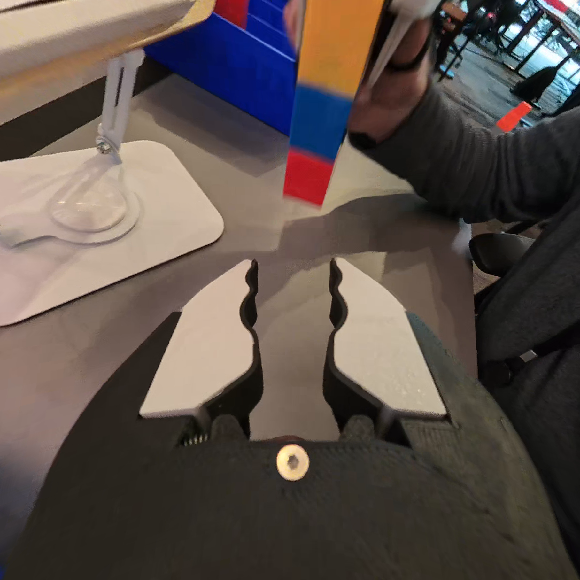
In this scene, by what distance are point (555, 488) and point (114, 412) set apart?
1.372 feet

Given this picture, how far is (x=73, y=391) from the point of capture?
0.667ft

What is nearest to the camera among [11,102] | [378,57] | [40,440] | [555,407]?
[378,57]

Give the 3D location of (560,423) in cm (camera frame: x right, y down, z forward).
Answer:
(27.1, 13.3, 25.5)

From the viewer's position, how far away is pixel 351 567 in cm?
3.9

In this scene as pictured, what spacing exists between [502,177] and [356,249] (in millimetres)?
228

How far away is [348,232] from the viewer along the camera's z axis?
36.7 cm

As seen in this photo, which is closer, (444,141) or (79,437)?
(79,437)

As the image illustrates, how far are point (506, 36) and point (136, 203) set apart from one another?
7083mm

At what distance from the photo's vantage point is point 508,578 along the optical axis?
3.8cm

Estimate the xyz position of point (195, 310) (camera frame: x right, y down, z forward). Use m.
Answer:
(-0.034, 0.007, 0.093)

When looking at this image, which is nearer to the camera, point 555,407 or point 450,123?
point 555,407

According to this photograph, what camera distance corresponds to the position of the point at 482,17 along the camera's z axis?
2773mm

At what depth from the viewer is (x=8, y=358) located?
200mm

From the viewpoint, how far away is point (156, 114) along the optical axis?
0.352m

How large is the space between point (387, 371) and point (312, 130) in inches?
5.47

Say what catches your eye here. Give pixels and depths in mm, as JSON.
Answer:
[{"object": "grey tabletop", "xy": [253, 162], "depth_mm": 370}, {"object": "tower", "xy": [323, 109], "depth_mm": 137}]

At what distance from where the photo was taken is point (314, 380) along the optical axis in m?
0.263
